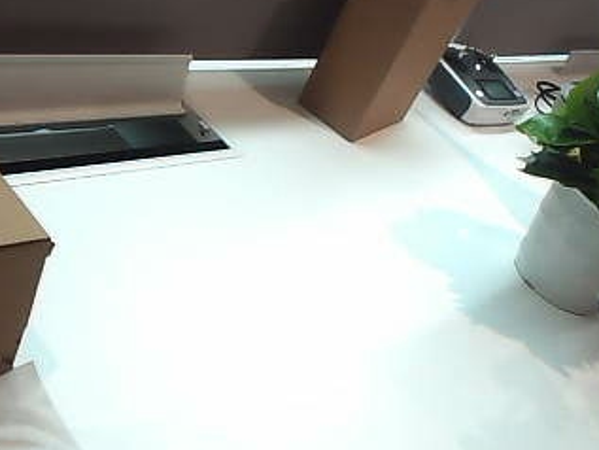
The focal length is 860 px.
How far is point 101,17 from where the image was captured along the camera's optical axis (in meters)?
0.892

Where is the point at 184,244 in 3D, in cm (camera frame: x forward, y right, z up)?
(78.7, -10.6, -1.8)

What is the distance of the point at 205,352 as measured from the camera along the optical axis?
2.247 ft

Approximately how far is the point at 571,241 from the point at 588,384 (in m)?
0.161

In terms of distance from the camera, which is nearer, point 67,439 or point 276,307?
point 67,439

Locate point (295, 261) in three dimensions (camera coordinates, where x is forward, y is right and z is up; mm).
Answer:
(845, -4, -36)

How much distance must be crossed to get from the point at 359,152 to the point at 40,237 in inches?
28.07

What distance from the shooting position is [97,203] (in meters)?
0.780

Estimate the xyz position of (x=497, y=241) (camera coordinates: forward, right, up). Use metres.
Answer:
(1.086, 0.251, -0.021)

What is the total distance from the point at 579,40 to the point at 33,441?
165.3 centimetres

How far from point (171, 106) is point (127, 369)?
16.70 inches

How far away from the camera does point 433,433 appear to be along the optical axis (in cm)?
72.9

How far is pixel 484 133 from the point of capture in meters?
1.361

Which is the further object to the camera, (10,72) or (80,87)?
(80,87)

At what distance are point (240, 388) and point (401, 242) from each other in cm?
35.8

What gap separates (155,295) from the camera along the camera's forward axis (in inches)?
28.09

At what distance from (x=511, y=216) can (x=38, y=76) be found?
63.9cm

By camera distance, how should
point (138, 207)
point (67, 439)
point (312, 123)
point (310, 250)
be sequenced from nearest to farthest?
1. point (67, 439)
2. point (138, 207)
3. point (310, 250)
4. point (312, 123)

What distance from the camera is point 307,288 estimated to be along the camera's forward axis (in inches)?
32.18

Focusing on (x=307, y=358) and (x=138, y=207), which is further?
(x=138, y=207)

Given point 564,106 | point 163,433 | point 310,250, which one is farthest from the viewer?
point 564,106

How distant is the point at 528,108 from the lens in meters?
1.494

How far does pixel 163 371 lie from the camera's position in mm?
647
